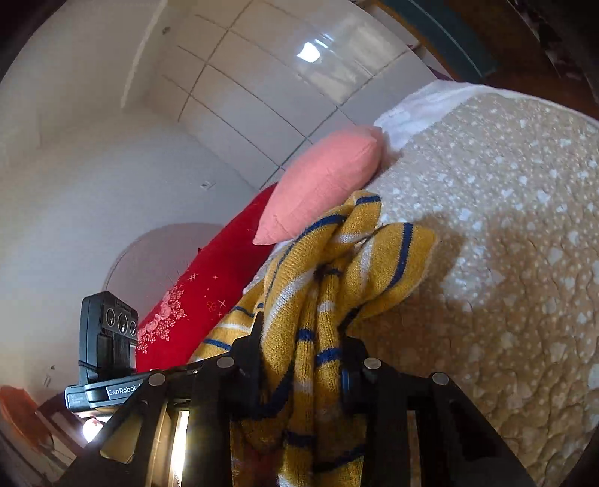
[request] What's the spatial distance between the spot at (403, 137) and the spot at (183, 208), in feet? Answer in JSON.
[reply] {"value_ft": 5.9}
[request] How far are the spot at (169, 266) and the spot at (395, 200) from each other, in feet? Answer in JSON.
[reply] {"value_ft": 5.2}
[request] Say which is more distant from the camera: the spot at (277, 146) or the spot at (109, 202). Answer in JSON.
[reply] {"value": "spot at (277, 146)"}
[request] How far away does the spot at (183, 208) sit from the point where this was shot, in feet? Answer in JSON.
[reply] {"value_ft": 5.9}
